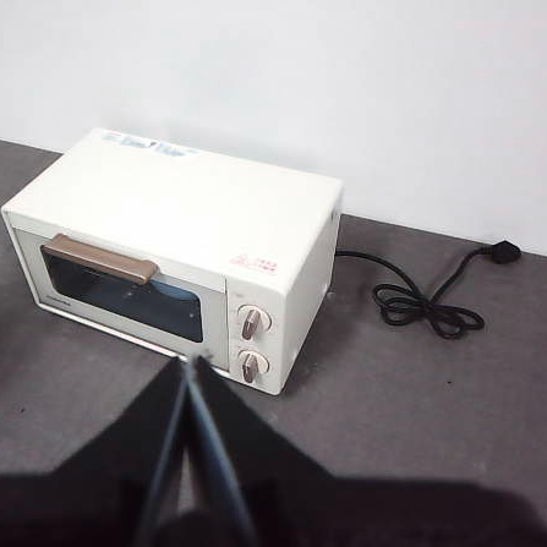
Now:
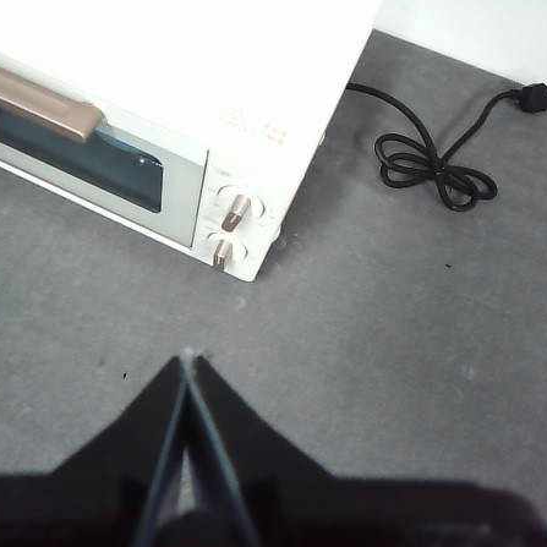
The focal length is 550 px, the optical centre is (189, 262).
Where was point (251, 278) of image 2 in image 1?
[277, 391]
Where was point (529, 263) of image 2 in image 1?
[522, 377]
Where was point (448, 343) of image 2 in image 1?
[458, 444]
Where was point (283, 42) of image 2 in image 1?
[273, 216]
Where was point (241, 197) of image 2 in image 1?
[252, 311]
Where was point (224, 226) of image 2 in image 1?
[244, 335]
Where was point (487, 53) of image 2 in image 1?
[457, 225]
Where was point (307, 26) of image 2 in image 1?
[289, 206]
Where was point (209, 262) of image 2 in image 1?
[243, 378]
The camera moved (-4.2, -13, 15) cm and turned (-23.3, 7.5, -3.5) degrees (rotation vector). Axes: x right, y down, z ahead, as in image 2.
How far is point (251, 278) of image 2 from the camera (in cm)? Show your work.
Same point in image 1: (277, 391)
Lens distortion: small
Corrected for the turn = (277, 391) rotated by (23.3, -7.5, 3.5) degrees = (202, 167)
Parallax in y = 167 − 278 = -111 px
Pixels from centre = 167 − 262 = -95 px
Depth = (focal length × move down − pixels from centre × move ahead) / parallax = (550 × (-13) − (-95) × 15) / (-111) = (-7150 − (-1425)) / (-111) = -5725 / (-111) = 51.6 cm
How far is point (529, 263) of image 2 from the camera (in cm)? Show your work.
Same point in image 1: (522, 377)
Lens distortion: small
Corrected for the turn = (522, 377) rotated by (23.3, -7.5, 3.5) degrees = (428, 167)
Parallax in x = 428 − 529 = -101 px
Pixels from centre = 428 − 189 = 239 px
Depth = (focal length × move right − pixels from centre × move ahead) / parallax = (550 × (-4.2) − 239 × 15) / (-101) = (-2310 − 3585) / (-101) = -5895 / (-101) = 58.4 cm
